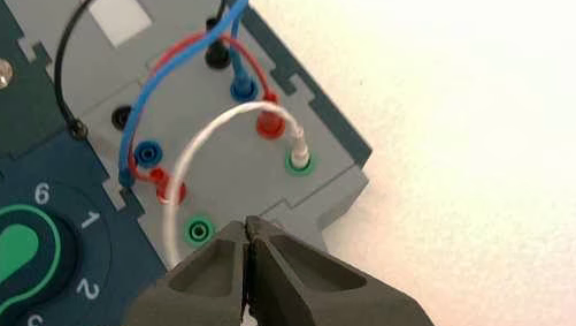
* **viewer distance to the knob seen at (8, 270):** 200 mm
* **larger camera distance the spot at pixel (181, 285) or the spot at pixel (427, 188):** The spot at pixel (427, 188)
* **the spot at pixel (125, 101) to the knob seen at (8, 270) dist:** 98 mm
* **distance between the spot at pixel (53, 292) and the spot at pixel (147, 142):** 82 mm
* **the spot at pixel (125, 101) distance from lens:** 245 mm
